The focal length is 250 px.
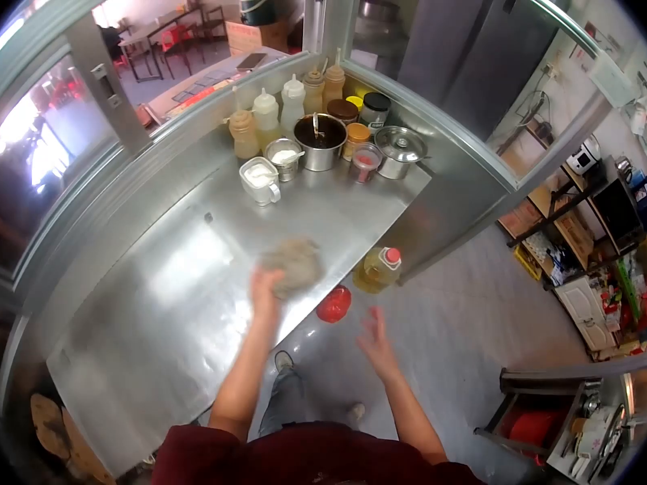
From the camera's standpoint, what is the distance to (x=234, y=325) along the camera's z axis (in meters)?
0.554

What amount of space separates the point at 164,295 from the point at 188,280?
81mm

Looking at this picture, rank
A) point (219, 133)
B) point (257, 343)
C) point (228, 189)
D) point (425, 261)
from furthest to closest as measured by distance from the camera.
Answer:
point (425, 261)
point (228, 189)
point (219, 133)
point (257, 343)

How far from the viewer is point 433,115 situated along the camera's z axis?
0.595m

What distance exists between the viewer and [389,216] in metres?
0.833

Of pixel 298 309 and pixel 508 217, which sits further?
pixel 508 217

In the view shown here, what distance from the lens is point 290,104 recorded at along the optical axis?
59.5cm

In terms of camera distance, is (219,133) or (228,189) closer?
(219,133)

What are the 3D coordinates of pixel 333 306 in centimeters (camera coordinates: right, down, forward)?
(5.6, 34.3, 130.8)

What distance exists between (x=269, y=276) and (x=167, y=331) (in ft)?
1.202

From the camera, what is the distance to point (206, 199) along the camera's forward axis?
2.186ft

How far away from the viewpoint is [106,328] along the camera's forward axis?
0.479 m

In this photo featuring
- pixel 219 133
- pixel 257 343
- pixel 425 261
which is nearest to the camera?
pixel 257 343

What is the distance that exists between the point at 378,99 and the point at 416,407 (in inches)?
30.68

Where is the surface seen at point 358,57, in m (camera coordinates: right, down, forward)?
(0.285, -1.482, 1.578)

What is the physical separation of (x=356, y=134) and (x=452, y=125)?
0.287 metres

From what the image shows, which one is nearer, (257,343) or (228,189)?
(257,343)

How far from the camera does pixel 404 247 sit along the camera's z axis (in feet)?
4.518

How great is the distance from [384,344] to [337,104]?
0.691m

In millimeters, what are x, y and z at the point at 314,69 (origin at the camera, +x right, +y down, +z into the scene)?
(-25, -505, 599)

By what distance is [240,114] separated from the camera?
493 mm

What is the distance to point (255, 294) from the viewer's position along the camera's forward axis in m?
0.397

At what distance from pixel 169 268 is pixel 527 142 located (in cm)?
208.9
